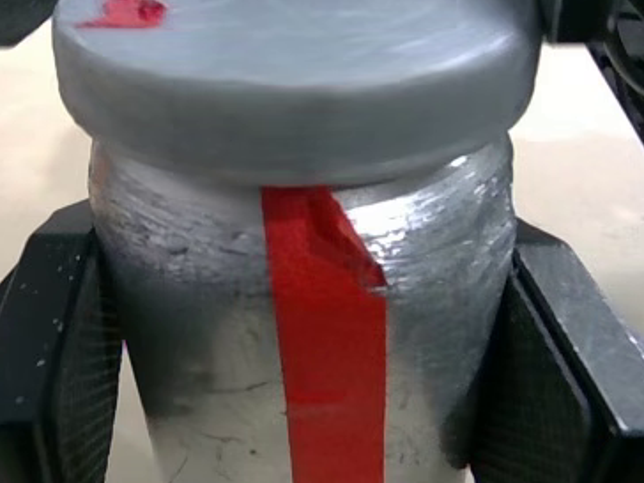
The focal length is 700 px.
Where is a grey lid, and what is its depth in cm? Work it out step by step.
Position in the image: (310, 59)
Endpoints: (57, 60), (536, 60)
Span in the image = 536 - 57 = 479 px
Physical span ~ 4.4 cm
Distance from the camera = focal length * physical span / span in the image = 700 * 4.4 / 479 = 6.4 cm
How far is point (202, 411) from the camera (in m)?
0.074
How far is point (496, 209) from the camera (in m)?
0.067
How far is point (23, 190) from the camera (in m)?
0.373
